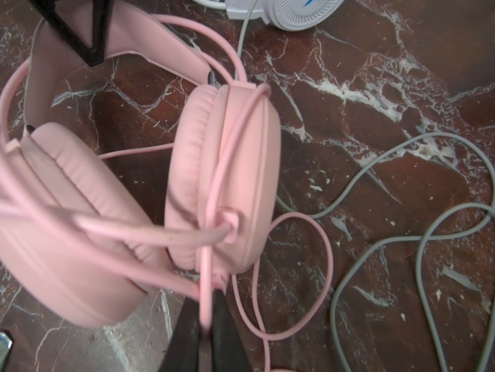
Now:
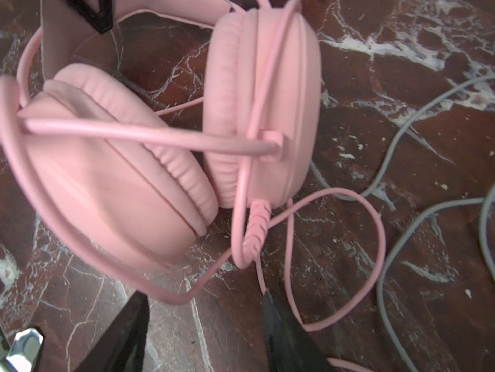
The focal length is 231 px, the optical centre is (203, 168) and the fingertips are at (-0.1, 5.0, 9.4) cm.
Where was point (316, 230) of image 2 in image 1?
[284, 253]
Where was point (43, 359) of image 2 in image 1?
[10, 364]
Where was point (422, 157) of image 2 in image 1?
[377, 196]
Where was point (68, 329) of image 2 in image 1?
[39, 334]
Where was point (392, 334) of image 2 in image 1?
[339, 350]
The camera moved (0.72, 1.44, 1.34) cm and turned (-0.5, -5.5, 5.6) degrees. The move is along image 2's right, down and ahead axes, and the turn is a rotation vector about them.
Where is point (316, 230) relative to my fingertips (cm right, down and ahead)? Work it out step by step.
Same point in image 1: (284, 253)
Lens distortion: small, but non-square pixels can throw off triangulation
Depth by eye ≈ 19.0 cm
Right of the camera ≈ 9.3 cm
Down from the camera ≈ 4.8 cm
Offset = (right, down, depth) - fingertips = (9.3, 4.8, 19.0) - (-0.1, 5.0, 9.4) = (9.4, -0.2, 9.6) cm
Between the fingers? no
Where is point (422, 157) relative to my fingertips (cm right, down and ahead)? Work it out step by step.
Same point in image 1: (377, 196)
Lens distortion: small, but non-square pixels can throw off triangulation
Depth by eye ≈ 19.8 cm
Right of the camera = (x - centre x) * depth / focal length = (422 - 203) * 19.8 / 231 = 18.8 cm
Down from the camera = (y - centre y) * depth / focal length = (157 - 168) * 19.8 / 231 = -0.9 cm
Offset = (right, down, depth) - fingertips = (18.8, -0.9, 19.8) - (-0.1, 5.0, 9.4) = (18.9, -5.9, 10.4) cm
Between the fingers? no
